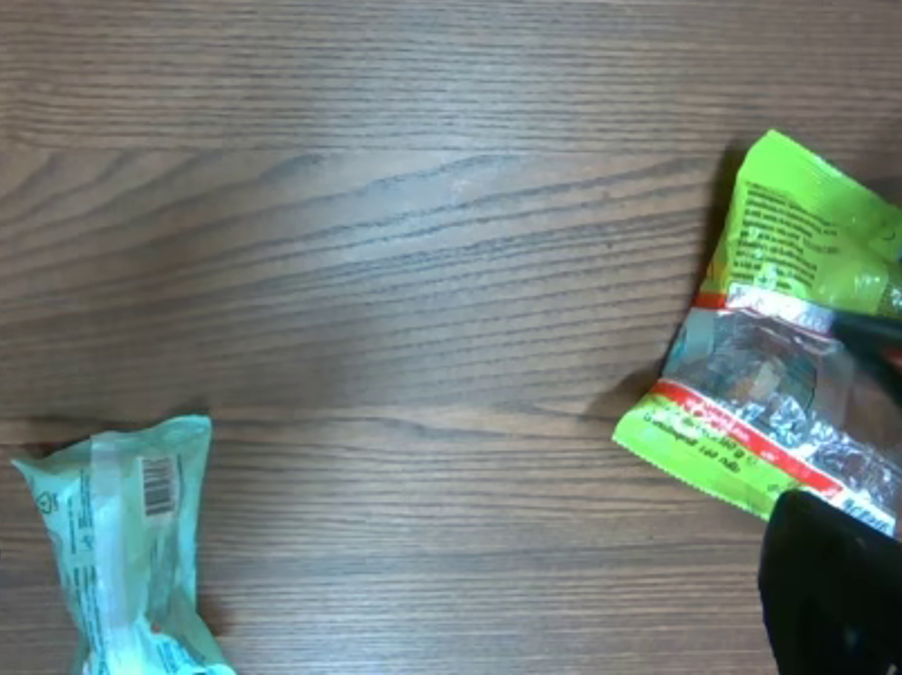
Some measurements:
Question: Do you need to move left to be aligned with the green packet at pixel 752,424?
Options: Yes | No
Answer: No

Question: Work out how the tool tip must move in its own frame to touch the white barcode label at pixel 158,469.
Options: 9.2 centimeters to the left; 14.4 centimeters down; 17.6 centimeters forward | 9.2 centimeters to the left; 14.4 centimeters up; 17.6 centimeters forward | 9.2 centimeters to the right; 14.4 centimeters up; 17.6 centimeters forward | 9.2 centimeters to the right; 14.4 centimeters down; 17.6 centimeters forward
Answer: 9.2 centimeters to the left; 14.4 centimeters down; 17.6 centimeters forward

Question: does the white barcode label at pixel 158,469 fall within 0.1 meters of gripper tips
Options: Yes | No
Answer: No

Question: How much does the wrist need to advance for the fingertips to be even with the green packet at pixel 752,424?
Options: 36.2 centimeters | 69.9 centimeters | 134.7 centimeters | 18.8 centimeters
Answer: 18.8 centimeters

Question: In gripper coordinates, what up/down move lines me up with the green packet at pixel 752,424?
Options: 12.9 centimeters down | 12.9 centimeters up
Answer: 12.9 centimeters down

